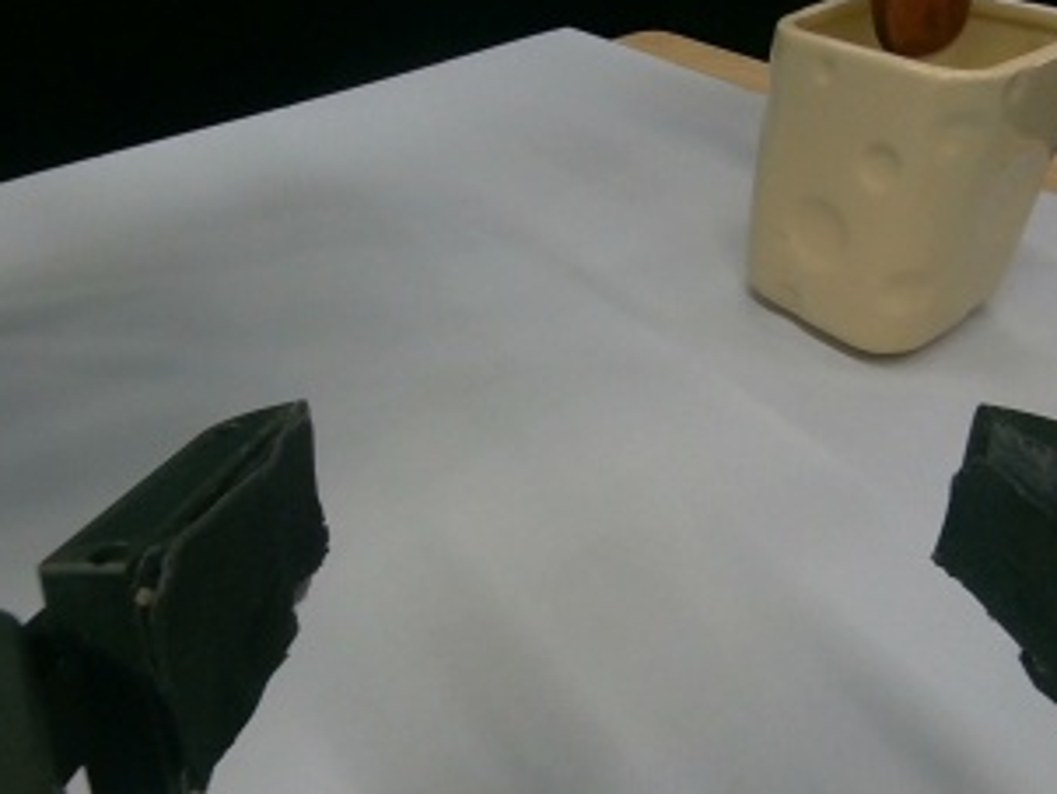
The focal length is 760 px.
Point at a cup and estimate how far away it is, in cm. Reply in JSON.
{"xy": [911, 155], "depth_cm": 23.6}
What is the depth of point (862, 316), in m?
0.280
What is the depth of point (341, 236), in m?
0.391
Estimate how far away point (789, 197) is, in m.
0.281
